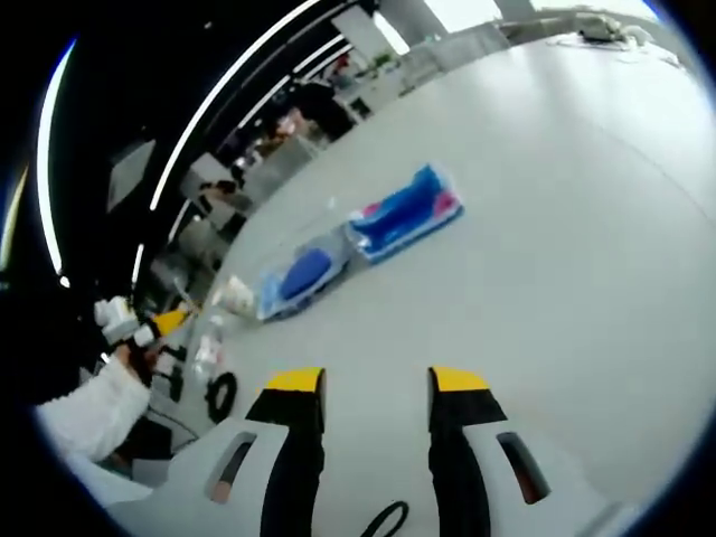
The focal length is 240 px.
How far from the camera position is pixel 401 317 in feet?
0.685

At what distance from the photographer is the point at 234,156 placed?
9.917ft

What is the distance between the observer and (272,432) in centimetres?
5.1

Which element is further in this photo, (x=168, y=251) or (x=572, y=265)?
(x=168, y=251)

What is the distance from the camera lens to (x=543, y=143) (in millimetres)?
212

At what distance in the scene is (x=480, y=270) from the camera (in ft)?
0.609

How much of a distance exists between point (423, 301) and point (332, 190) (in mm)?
399

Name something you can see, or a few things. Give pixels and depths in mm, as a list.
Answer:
- packet [370, 235]: 287 mm

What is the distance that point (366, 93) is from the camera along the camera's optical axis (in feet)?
7.902

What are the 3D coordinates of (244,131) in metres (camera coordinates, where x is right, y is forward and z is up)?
(-1.975, 2.898, 2.051)

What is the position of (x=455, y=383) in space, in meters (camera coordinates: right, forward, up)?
(0.036, 0.086, -0.051)

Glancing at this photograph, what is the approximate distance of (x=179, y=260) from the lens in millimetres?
3635

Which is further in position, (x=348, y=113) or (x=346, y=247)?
(x=348, y=113)

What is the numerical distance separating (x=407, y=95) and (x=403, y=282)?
86.9 cm

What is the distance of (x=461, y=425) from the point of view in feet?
0.202

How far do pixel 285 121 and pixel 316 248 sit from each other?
240.9 centimetres

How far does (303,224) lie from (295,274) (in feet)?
0.609

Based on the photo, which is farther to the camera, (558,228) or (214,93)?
(214,93)
